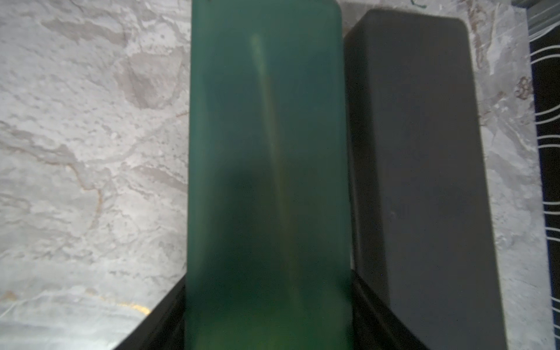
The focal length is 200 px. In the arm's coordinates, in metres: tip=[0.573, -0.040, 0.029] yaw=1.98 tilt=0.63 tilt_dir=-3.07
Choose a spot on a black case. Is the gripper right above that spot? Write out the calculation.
Black case: at (417, 152)
Spot straight below the gripper: (269, 276)
Gap right in the image: about 0.070 m
Gap up in the image: about 0.060 m
Image right, in the arm's axes = (cos(yaw), sin(yaw)) = (cos(1.98), sin(1.98)) = (-0.398, 0.917)
Image up, in the arm's axes = (-sin(yaw), cos(yaw)) = (-0.917, -0.398)
Move = gap right * image right + gap up * image up = 0.070 * (-0.398, 0.917) + 0.060 * (-0.917, -0.398) = (-0.083, 0.040) m
Target = tip + move = (0.573, -0.040) + (-0.083, 0.040) = (0.490, 0.000) m
Length of the move = sqrt((-0.083)^2 + 0.040^2) = 0.092 m
Lined up (within 0.02 m)? 0.092 >= 0.02, so no
